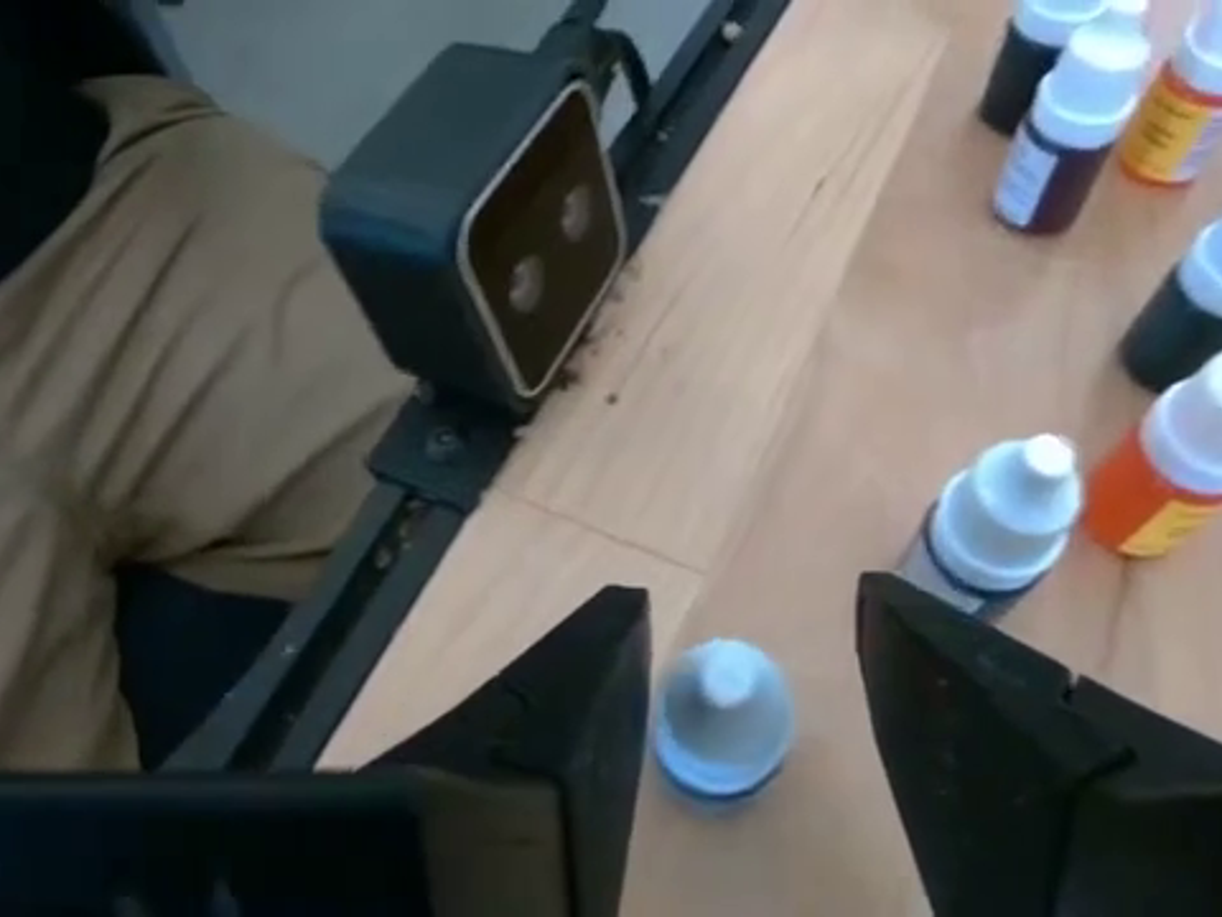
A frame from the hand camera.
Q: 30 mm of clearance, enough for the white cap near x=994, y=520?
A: Yes
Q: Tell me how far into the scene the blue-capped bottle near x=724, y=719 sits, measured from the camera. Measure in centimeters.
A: 9.5 cm or so.
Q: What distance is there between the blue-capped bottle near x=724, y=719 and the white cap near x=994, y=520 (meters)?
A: Just about 0.044 m.
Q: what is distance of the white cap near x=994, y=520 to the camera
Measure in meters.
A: The depth is 0.107 m.
